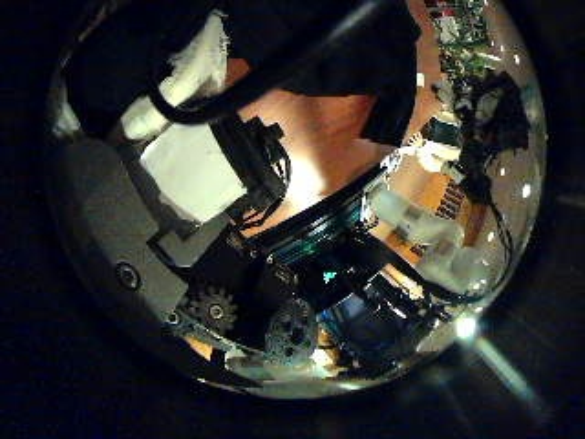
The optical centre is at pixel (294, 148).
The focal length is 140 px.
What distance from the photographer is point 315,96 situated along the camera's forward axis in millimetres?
148

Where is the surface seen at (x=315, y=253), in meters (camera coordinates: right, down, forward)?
(0.065, 0.332, 0.367)

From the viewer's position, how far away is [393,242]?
3.207m

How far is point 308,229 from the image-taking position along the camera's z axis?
316mm

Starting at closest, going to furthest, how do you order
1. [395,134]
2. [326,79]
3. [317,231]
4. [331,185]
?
[326,79], [331,185], [395,134], [317,231]

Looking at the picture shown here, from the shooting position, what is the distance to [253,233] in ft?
0.585

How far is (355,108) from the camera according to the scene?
19.3 centimetres

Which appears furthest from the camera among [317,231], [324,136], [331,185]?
[317,231]

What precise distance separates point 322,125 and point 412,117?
30.7 centimetres

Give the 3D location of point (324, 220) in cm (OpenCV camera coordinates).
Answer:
(7.8, 18.9, 33.2)

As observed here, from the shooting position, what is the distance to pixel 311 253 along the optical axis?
358 mm

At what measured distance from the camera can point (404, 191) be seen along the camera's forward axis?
2539 millimetres

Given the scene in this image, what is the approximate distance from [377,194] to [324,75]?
1.250 ft

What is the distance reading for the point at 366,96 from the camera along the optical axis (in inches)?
7.72

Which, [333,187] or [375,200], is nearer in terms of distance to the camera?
[333,187]

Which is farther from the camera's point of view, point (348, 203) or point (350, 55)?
point (348, 203)

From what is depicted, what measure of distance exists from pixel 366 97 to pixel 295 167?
0.156m

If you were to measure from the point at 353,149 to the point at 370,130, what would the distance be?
0.047 metres

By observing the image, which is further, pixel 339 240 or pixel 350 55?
pixel 339 240

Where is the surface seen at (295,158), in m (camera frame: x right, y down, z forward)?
(0.001, 0.013, 0.172)

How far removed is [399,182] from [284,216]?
2.890 metres

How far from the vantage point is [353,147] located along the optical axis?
21.5 centimetres

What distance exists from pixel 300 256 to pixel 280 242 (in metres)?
0.127
